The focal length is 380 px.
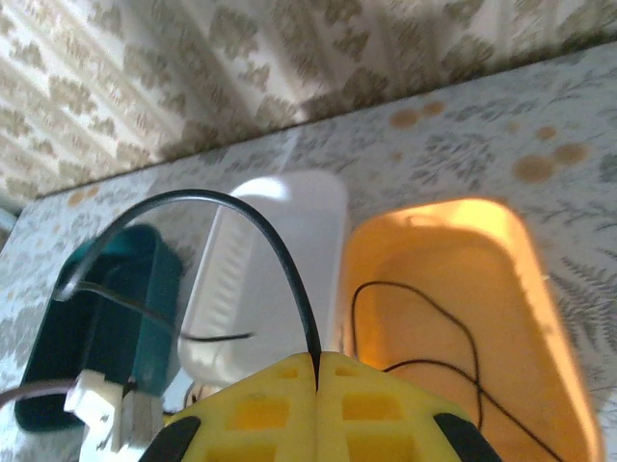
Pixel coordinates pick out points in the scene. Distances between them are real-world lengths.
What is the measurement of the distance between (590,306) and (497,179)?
16.0 cm

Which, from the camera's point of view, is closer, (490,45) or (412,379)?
(412,379)

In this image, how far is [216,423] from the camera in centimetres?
6.1

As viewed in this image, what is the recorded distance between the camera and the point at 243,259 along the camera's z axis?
19.00 inches

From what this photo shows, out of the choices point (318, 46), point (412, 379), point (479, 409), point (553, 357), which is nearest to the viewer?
point (553, 357)

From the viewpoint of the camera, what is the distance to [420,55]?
50.2cm

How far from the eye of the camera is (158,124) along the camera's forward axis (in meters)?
0.61

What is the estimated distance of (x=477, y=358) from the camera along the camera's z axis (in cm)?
33.2

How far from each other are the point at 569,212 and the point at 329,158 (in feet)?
0.96

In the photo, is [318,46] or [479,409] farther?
[318,46]

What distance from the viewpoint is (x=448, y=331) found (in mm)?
352

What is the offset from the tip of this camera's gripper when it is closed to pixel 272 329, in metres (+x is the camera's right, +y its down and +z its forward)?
(-0.045, 0.075, 0.326)

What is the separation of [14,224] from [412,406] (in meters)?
0.91

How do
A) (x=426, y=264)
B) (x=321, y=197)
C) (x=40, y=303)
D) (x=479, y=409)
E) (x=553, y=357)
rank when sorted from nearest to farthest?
(x=553, y=357) → (x=479, y=409) → (x=426, y=264) → (x=321, y=197) → (x=40, y=303)

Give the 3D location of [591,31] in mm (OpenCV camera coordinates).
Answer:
(354, -252, 471)

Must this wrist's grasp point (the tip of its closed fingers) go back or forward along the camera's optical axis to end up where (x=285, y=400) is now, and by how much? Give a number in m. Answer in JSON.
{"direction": "back", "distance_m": 0.024}

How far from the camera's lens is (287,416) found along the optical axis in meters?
0.07

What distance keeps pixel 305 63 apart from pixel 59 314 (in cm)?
46.5

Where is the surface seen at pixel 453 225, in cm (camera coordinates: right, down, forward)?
(14.2, -0.5, 37.4)

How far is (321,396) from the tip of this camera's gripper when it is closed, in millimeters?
24

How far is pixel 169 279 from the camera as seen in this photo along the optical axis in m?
0.47

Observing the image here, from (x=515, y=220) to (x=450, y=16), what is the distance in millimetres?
291

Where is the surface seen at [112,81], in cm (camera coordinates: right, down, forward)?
(-29.1, -21.8, 54.4)

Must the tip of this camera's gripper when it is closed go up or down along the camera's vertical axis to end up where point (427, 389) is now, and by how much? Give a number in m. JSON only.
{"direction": "down", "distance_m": 0.106}

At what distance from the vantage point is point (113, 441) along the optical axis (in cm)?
22.9

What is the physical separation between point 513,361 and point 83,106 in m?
0.67

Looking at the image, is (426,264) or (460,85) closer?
(426,264)
